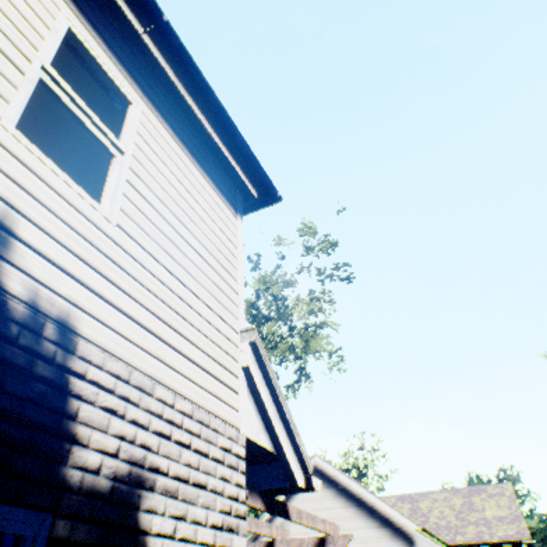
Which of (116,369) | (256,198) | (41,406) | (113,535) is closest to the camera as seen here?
(41,406)

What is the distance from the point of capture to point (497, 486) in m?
38.0

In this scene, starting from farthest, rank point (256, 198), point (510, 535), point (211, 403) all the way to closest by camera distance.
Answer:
point (510, 535)
point (256, 198)
point (211, 403)

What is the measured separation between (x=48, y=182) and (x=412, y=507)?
42507mm

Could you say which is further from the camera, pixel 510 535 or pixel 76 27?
pixel 510 535

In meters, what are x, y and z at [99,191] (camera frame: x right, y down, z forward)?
(-2.42, -1.12, 5.90)

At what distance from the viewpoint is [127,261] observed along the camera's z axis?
3.31 m

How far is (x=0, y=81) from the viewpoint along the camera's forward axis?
8.57 feet

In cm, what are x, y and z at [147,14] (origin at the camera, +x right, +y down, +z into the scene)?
(-125, -252, 416)

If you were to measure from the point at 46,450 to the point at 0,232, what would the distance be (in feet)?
3.86

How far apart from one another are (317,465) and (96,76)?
29.7 metres

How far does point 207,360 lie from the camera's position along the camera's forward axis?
400cm

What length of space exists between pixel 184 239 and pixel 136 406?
1801 mm

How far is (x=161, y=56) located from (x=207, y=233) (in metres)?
1.96

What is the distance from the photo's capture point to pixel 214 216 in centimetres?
509

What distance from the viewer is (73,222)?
2873mm

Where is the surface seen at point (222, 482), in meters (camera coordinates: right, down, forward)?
(-0.44, 1.69, 3.67)

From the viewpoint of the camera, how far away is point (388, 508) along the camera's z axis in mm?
26348

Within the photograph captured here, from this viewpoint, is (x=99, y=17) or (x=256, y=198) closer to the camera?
(x=99, y=17)

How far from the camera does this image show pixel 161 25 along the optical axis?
4264 mm

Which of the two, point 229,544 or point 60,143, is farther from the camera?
point 60,143

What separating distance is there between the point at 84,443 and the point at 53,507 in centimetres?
36

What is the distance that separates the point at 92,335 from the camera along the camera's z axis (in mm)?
2755
